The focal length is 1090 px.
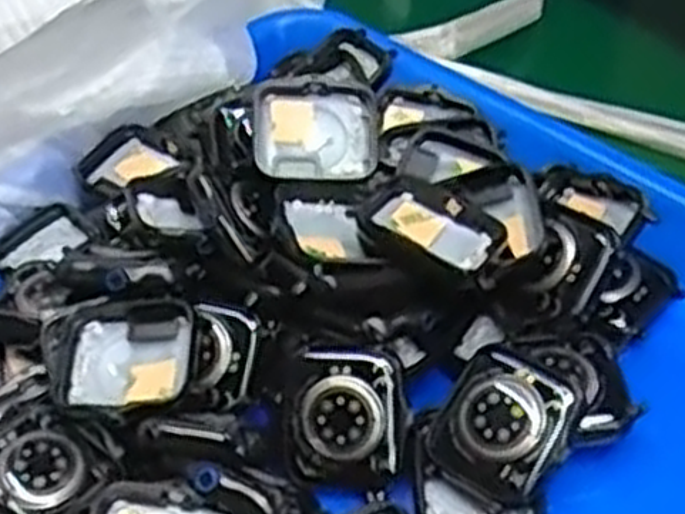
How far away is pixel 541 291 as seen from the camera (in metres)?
0.342

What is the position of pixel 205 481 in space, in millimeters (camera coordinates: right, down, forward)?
(-37, 62, 297)

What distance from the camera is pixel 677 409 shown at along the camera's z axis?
1.129 feet

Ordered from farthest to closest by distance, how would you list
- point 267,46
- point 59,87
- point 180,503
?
point 267,46, point 59,87, point 180,503

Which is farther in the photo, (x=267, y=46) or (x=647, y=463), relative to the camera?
(x=267, y=46)

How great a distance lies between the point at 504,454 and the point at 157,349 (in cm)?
11.0

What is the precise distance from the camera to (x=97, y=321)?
0.339 metres

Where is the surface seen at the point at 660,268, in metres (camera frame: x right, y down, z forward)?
(0.108, 0.004, 0.372)

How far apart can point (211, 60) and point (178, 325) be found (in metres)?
0.126

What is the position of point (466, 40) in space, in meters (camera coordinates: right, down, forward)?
(0.053, -0.093, 0.466)

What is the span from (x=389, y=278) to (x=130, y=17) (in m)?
0.156

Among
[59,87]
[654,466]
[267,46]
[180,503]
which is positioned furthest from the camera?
[267,46]

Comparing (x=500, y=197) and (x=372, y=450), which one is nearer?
(x=372, y=450)

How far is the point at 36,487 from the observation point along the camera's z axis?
303mm

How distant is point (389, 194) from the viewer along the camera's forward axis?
35.2cm

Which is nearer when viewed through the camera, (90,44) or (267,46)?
(90,44)

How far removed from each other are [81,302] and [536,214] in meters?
0.147

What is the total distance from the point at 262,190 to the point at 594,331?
116mm

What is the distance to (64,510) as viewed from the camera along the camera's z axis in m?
0.302

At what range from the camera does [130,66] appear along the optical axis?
15.99 inches

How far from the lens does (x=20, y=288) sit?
1.189 ft

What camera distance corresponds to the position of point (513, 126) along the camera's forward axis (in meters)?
0.421

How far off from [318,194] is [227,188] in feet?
0.102
